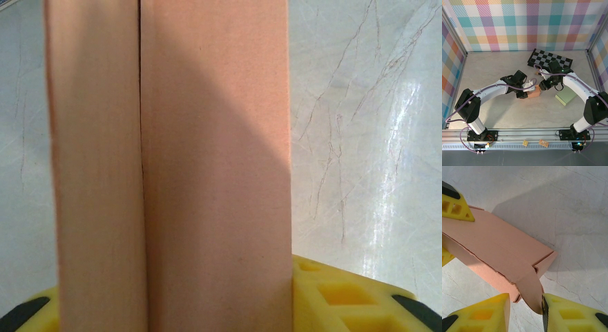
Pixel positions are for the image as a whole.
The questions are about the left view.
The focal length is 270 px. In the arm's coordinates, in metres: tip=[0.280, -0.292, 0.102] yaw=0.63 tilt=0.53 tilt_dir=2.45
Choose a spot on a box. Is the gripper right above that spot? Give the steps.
Box: pixel (208, 167)
Spot straight below the gripper: (219, 269)
Gap right in the image ~ 0.000 m
Gap up in the image ~ 0.034 m
Image right, in the arm's axes = (cos(yaw), sin(yaw)) = (cos(0.63), sin(0.63)) = (0.808, 0.589)
Image up, in the arm's axes = (-sin(yaw), cos(yaw)) = (-0.589, 0.808)
Move = gap right * image right + gap up * image up = 0.000 * (0.808, 0.589) + 0.034 * (-0.589, 0.808) = (-0.020, 0.027) m
Goal = tip + move = (0.280, -0.292) + (-0.020, 0.027) = (0.260, -0.265) m
Distance to move = sqrt((-0.020)**2 + 0.027**2) = 0.034 m
Lined up (within 0.02 m)? 0.034 >= 0.02, so no
